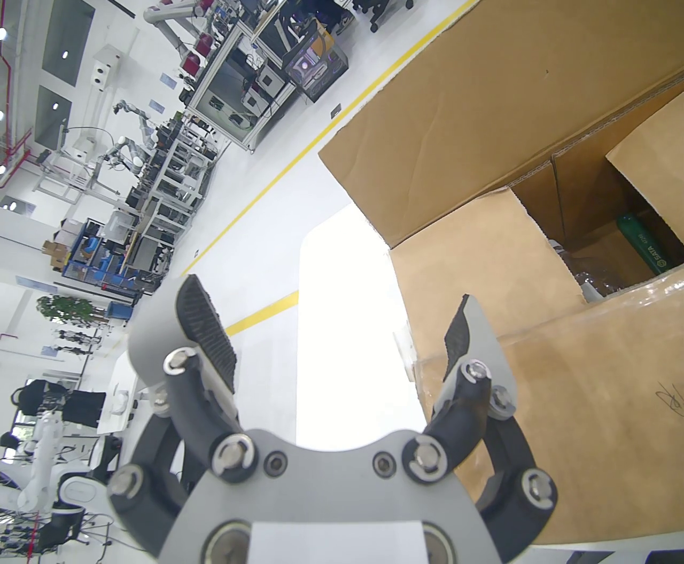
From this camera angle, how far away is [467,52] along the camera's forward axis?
0.176 meters

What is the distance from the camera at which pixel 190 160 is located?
14.606 feet

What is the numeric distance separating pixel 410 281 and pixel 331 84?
9.282 ft

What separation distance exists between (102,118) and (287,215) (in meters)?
6.133

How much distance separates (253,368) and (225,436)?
1.785 meters

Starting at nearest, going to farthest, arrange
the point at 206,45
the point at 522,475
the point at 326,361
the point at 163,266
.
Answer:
the point at 522,475 < the point at 326,361 < the point at 206,45 < the point at 163,266

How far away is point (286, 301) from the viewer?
5.529 feet

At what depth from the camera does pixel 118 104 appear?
3777 mm

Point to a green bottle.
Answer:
(643,249)

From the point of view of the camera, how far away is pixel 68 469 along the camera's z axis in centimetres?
122.1

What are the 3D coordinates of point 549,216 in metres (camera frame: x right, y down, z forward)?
(0.215, -0.067, 0.244)

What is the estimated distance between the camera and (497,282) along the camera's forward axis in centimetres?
18.6

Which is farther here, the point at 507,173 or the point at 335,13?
the point at 335,13

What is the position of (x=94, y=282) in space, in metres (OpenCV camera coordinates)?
(-4.897, -0.030, 4.993)

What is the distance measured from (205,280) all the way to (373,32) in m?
2.960

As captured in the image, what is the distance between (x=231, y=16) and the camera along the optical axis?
230.1cm

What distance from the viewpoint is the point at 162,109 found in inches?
205.18

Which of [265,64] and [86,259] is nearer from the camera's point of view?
[265,64]
